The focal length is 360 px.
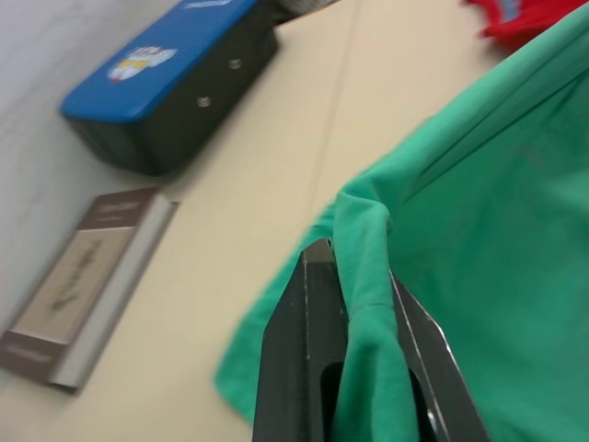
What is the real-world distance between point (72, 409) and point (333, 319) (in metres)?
0.358

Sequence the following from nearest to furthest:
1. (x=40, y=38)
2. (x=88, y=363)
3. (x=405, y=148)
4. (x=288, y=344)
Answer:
1. (x=288, y=344)
2. (x=405, y=148)
3. (x=88, y=363)
4. (x=40, y=38)

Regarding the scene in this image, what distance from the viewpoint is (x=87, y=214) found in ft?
1.585

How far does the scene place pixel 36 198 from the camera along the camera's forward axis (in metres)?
0.453

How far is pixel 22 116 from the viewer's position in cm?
44.4

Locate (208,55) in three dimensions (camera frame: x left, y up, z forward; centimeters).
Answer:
(10.8, 20.6, 45.1)

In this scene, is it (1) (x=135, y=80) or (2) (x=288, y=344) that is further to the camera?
(1) (x=135, y=80)

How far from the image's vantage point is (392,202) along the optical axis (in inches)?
3.75

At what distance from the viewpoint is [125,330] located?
1.149ft

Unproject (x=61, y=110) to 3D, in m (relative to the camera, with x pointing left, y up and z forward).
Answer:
(0.304, 0.143, 0.466)

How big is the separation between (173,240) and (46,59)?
30.5 centimetres

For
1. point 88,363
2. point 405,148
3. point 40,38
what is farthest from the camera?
point 40,38

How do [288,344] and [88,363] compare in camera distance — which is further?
[88,363]

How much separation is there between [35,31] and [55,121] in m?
0.112

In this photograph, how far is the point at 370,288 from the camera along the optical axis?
64mm

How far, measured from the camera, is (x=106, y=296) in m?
0.359

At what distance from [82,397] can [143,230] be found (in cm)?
16.9

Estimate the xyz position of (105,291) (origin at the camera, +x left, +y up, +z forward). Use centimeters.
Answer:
(18.9, -7.1, 36.0)

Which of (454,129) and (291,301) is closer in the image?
(291,301)

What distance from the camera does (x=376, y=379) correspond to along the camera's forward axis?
57 mm

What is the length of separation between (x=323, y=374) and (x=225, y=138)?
1.550ft

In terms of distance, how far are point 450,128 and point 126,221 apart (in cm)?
39.7

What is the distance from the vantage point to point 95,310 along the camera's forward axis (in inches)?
13.73
